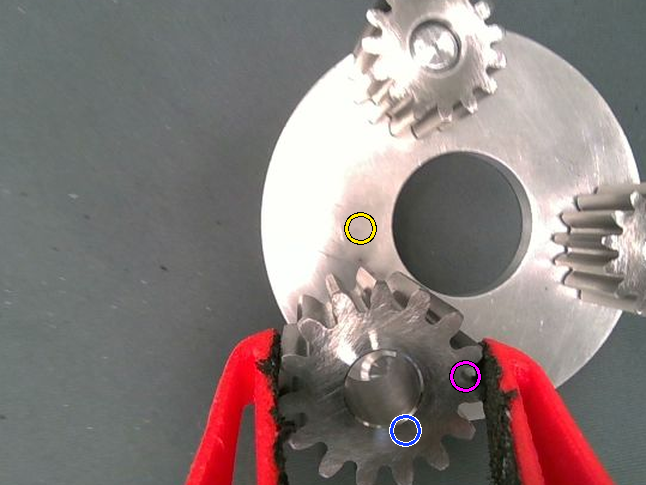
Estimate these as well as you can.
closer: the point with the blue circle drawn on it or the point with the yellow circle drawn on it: point with the blue circle drawn on it
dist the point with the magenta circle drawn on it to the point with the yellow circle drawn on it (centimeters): 7.1
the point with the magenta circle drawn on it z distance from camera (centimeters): 9.2
